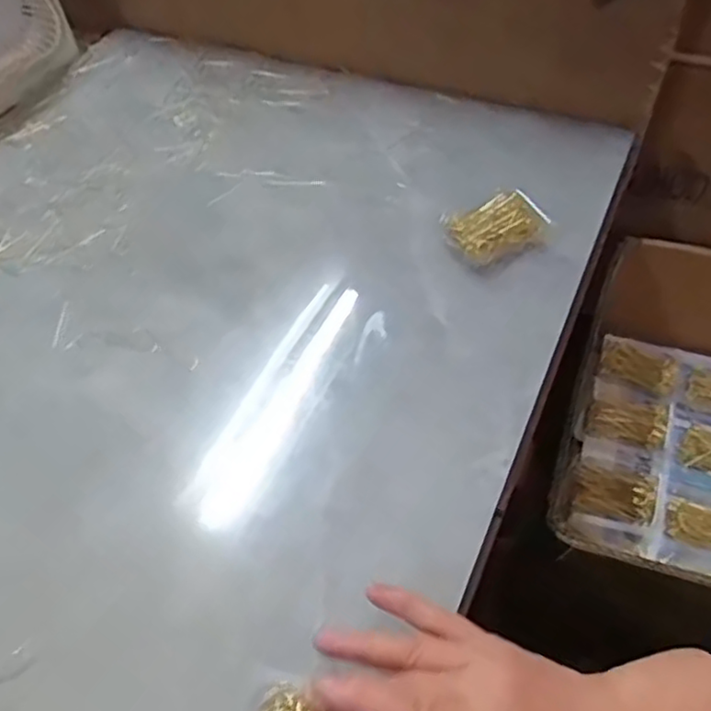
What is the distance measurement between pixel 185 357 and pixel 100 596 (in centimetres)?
18.2

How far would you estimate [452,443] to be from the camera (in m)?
0.448

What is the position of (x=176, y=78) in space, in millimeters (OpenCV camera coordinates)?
(-196, -304, 763)

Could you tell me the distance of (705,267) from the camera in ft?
2.131

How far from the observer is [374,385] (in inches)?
18.81

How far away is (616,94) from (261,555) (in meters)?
0.525

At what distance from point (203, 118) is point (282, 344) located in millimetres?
336

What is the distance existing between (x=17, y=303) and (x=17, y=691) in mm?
299

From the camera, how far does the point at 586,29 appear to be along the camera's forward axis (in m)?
0.583

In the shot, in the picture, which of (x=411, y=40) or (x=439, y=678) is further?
(x=411, y=40)

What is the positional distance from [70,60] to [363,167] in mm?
394

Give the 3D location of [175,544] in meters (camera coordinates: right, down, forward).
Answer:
(-0.108, 0.113, 0.407)

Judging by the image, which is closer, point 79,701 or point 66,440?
point 79,701

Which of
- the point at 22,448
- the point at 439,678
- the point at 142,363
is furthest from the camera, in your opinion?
the point at 142,363

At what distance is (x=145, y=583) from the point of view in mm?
390

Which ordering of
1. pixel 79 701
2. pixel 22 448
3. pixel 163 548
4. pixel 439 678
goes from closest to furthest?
pixel 439 678, pixel 79 701, pixel 163 548, pixel 22 448

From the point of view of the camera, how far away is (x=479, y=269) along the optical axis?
538mm

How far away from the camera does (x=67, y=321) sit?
1.757 ft

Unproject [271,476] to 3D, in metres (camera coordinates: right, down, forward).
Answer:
(-0.054, 0.078, 0.435)

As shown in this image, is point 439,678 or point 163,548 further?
point 163,548

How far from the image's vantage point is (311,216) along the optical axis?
22.16 inches

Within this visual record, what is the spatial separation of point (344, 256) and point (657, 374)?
369 millimetres

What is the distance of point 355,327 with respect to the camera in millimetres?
508
